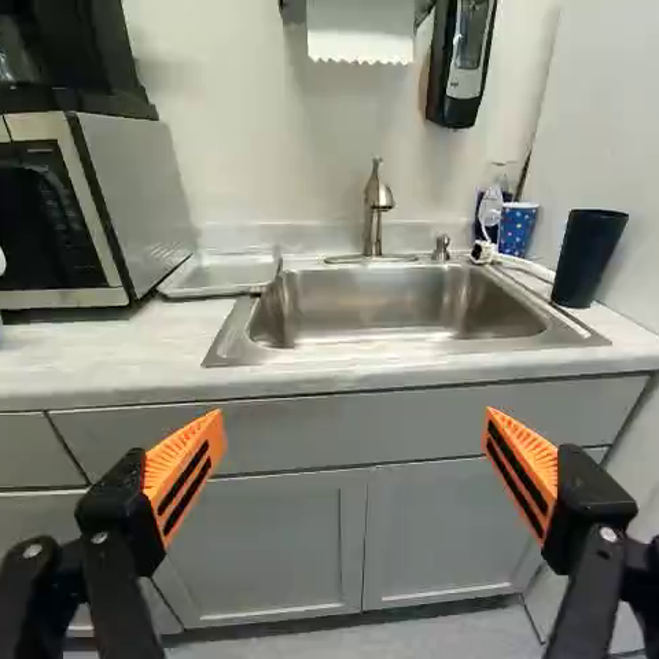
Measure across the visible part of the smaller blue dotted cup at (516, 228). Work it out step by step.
Physical size: about 12.4 cm
Endpoints: (512, 254), (521, 203)
Size in the image = sqrt((521 - 512)^2 + (254 - 203)^2) = 52 px
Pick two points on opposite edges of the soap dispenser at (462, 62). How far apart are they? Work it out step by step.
Physical size: about 12.3 cm
Endpoints: (431, 60), (486, 65)
Size in the image = sqrt((486 - 431)^2 + (65 - 60)^2) = 55 px
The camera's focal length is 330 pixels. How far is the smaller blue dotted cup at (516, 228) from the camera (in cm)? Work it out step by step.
Distance = focal length * physical size / size in the image = 330 * 12.4 / 52 = 78.7 cm
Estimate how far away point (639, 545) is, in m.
0.105
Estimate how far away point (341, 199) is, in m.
0.921
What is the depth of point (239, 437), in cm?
49.3
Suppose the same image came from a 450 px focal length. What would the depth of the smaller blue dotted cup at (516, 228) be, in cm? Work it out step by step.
Distance = focal length * physical size / size in the image = 450 * 12.4 / 52 = 107.3 cm
